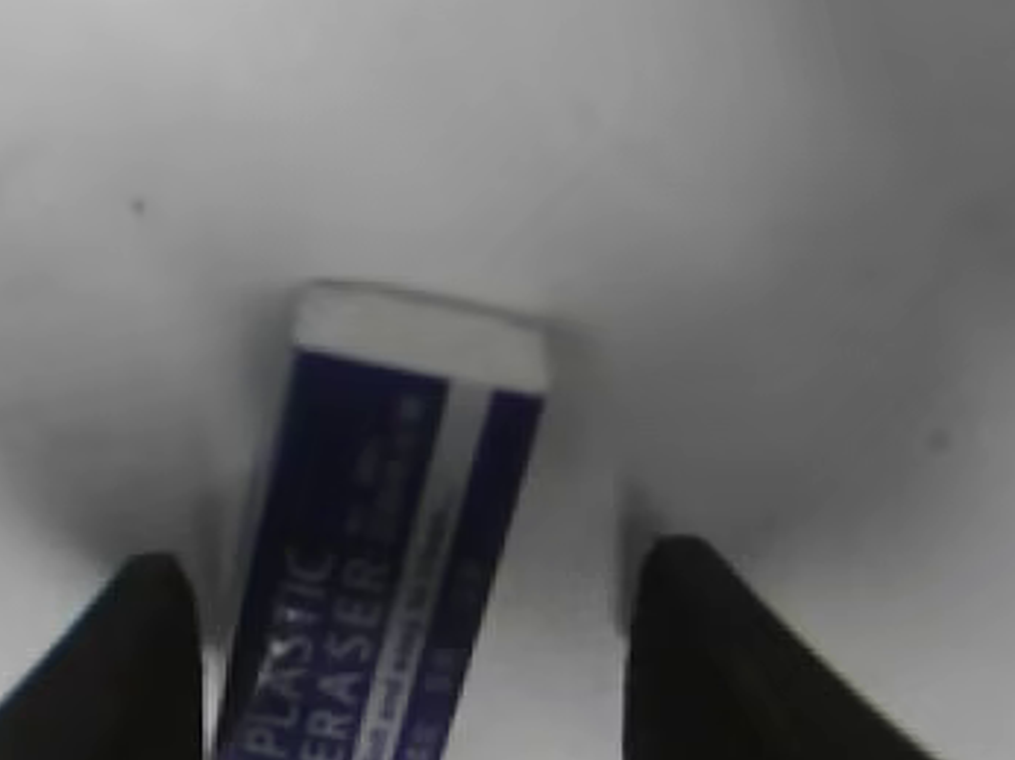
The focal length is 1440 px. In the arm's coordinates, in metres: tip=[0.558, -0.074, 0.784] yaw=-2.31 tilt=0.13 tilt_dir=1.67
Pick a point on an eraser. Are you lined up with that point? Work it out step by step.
Eraser: pixel (382, 603)
Spot straight below the gripper: (419, 663)
Gap right in the picture ≈ -0.003 m
Gap up in the picture ≈ 0.011 m
Picture right, in the arm's axes = (cos(yaw), sin(yaw)) = (cos(-2.31), sin(-2.31)) = (-0.674, -0.739)
Picture up, in the arm's axes = (-sin(yaw), cos(yaw)) = (0.739, -0.674)
Move = gap right * picture right + gap up * picture up = -0.003 * (-0.674, -0.739) + 0.011 * (0.739, -0.674) = (0.010, -0.005) m
Target = tip + move = (0.558, -0.074) + (0.010, -0.005) = (0.568, -0.079) m
Length of the move = sqrt(0.010^2 + (-0.005)^2) = 0.011 m
Lined up (within 0.02 m)? 0.011 < 0.02, so yes
